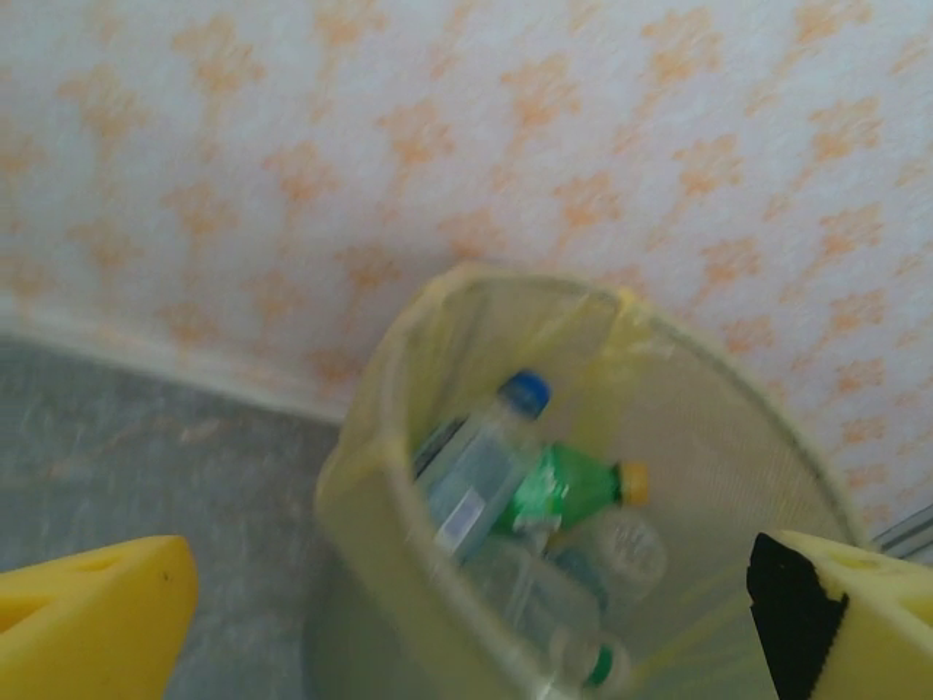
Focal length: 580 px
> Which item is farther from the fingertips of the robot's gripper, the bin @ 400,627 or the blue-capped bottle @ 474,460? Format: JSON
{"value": "blue-capped bottle"}
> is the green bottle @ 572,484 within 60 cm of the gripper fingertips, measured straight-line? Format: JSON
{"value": true}
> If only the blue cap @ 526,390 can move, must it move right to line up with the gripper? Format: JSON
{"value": false}
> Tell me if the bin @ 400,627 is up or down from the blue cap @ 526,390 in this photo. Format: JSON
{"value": "down"}
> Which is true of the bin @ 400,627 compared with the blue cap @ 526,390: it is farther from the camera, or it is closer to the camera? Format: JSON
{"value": "closer"}
